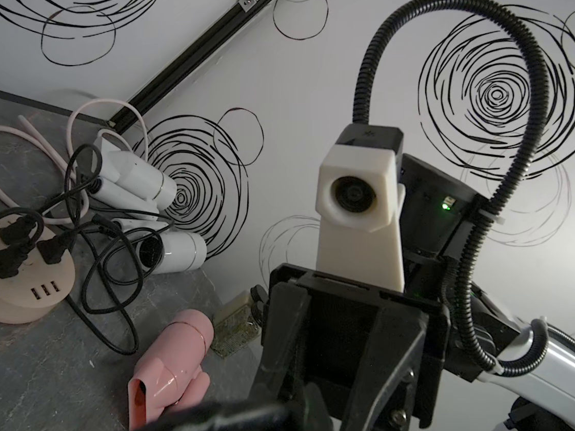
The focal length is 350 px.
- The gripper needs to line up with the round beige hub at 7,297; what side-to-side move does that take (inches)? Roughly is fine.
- Close to 10 in left.
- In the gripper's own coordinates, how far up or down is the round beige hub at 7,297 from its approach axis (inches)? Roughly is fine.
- You'd move 5 in down.
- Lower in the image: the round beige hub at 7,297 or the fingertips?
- The fingertips are lower in the image.
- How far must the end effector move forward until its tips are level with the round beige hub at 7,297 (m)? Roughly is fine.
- About 0.19 m along the axis.
